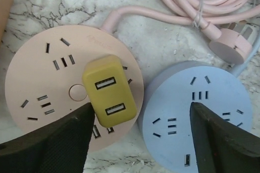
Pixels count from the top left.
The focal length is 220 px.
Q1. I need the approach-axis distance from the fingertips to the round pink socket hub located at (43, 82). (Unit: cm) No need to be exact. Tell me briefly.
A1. I'd say 3 cm.

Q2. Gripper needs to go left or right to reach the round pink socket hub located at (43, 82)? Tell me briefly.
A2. I'm going with left.

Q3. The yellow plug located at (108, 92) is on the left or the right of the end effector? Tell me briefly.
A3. The answer is left.

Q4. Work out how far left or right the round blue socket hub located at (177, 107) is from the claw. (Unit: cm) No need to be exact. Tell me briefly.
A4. Roughly 3 cm to the right.

